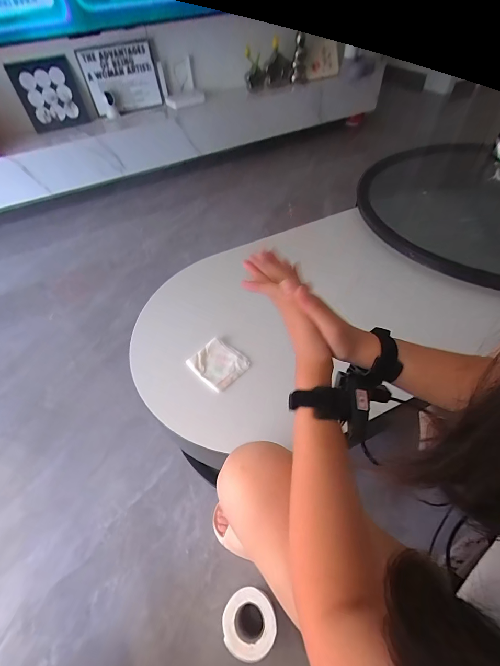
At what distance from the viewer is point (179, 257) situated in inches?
60.78

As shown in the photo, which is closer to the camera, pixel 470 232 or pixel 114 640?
pixel 114 640

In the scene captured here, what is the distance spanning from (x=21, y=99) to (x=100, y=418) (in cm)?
153.1

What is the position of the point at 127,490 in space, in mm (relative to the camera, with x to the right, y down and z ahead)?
(-339, 437, 849)

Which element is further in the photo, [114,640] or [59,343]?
[59,343]

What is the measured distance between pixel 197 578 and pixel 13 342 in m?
1.040

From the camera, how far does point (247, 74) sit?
143.1cm

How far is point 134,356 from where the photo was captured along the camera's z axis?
674mm

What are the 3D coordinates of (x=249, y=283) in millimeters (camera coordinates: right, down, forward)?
(-1, -59, 369)

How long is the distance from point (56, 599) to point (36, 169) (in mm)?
1672

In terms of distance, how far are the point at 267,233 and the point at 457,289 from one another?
5.520 feet

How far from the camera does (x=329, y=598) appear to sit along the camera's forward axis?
0.857ft

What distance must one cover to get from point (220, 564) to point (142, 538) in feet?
0.688

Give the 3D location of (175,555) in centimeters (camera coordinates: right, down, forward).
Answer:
(-18.2, 54.4, 74.7)

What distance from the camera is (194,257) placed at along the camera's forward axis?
5.032 feet

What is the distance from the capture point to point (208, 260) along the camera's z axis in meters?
0.896

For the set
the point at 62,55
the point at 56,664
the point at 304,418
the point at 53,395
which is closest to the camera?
the point at 304,418

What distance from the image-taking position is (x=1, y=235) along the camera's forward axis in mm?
1646

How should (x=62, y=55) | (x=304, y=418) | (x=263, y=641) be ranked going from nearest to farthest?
(x=304, y=418) → (x=263, y=641) → (x=62, y=55)

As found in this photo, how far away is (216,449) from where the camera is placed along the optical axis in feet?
1.747

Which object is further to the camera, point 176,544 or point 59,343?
point 59,343

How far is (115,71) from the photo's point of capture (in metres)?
1.394

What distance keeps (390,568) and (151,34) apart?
1899 mm
